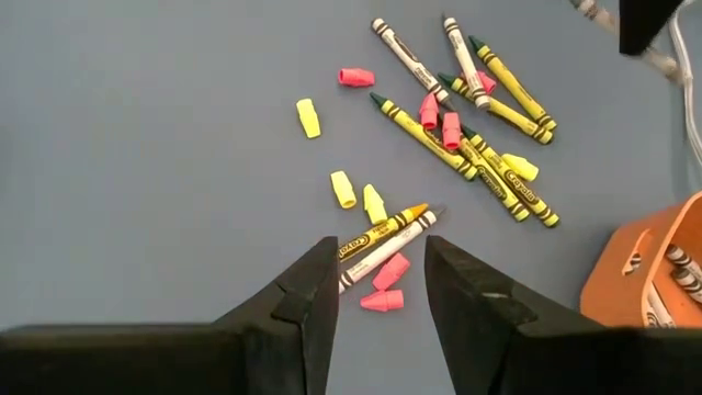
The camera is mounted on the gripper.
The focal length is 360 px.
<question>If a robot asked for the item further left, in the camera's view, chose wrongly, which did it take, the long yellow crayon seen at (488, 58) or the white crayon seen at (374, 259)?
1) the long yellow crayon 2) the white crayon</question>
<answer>1</answer>
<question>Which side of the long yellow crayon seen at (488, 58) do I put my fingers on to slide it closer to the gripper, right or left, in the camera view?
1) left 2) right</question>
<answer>2</answer>
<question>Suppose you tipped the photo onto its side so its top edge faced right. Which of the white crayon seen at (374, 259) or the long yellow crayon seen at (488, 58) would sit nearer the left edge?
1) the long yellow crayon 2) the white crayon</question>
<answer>2</answer>
